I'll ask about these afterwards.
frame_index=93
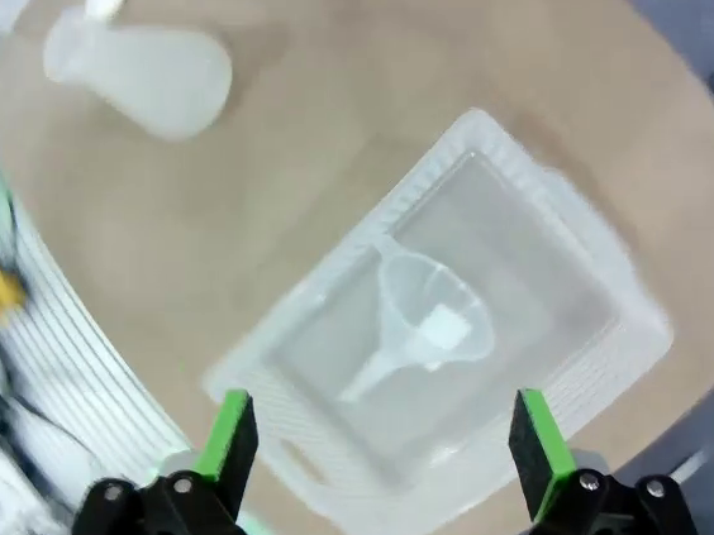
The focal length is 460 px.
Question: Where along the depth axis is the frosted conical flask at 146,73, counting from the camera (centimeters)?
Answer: 29.2

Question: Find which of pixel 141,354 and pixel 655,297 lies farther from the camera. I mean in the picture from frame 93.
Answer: pixel 141,354

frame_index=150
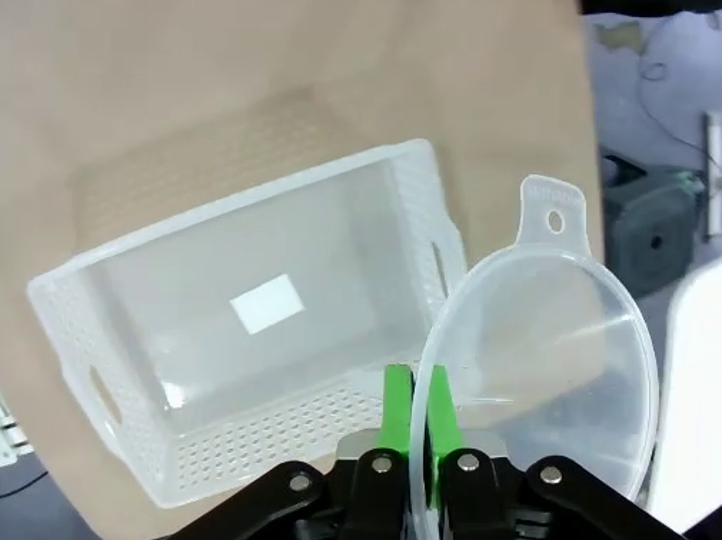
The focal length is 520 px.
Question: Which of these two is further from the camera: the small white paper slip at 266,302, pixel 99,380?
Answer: small white paper slip at 266,302

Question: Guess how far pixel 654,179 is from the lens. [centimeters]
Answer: 107.6

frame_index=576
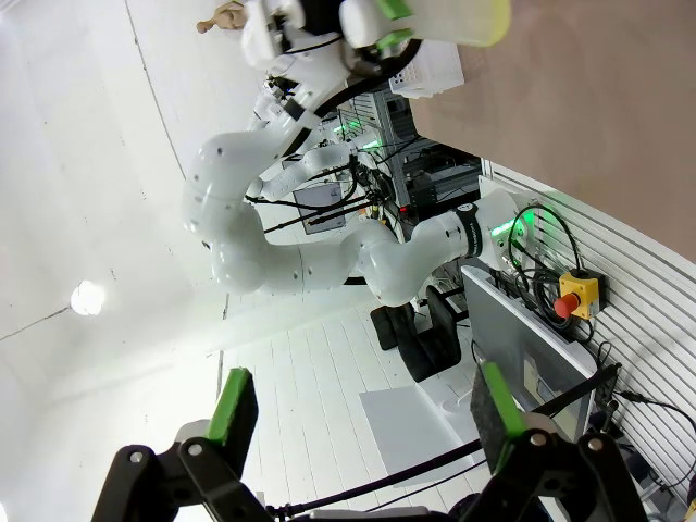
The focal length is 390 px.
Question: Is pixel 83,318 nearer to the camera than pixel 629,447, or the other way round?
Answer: pixel 629,447

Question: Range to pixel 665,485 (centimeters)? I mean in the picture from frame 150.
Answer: 68.9

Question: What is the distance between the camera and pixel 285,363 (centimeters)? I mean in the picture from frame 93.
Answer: 40.4

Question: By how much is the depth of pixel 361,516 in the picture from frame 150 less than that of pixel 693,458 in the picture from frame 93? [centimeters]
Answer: 105.3

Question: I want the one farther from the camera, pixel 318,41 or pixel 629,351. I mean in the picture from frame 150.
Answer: pixel 318,41

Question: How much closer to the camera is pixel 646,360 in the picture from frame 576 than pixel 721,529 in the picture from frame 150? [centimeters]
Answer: 87.0

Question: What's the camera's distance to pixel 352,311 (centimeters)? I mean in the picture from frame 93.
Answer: 38.6

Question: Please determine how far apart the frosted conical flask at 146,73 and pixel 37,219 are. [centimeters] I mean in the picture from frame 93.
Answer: 29.2

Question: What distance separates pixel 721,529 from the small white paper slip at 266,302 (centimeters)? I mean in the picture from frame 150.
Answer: 198.0

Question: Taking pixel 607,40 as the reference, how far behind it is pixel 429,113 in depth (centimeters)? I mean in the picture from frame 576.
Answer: 54.6

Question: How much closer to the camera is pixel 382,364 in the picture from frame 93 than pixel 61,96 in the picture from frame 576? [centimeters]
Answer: 317.1

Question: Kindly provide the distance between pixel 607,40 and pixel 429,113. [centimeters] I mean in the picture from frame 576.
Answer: 56.5

